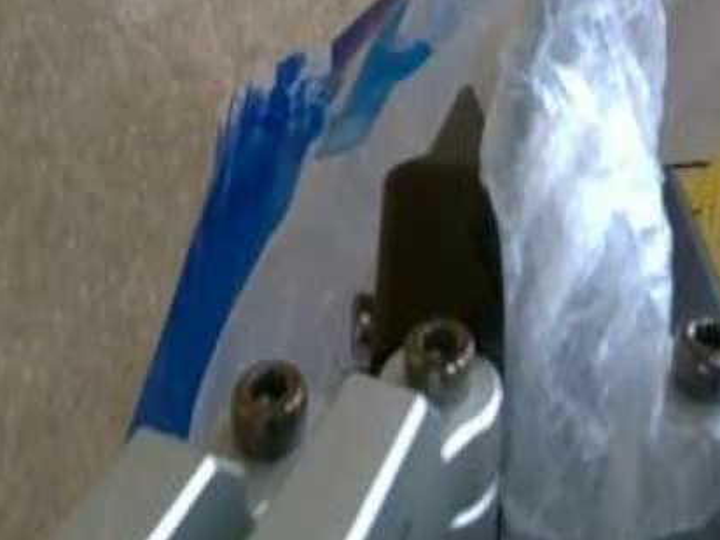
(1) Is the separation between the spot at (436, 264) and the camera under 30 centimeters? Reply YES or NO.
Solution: YES.
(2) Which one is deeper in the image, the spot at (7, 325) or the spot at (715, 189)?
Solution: Of the pair the spot at (715, 189) and the spot at (7, 325), the one farther out is the spot at (7, 325).
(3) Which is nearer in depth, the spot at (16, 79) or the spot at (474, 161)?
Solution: The nearer to the camera, of the spot at (16, 79) and the spot at (474, 161), is the spot at (474, 161).
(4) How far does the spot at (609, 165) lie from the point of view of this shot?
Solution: From where the picture was taken, the spot at (609, 165) is about 10.2 centimeters away.
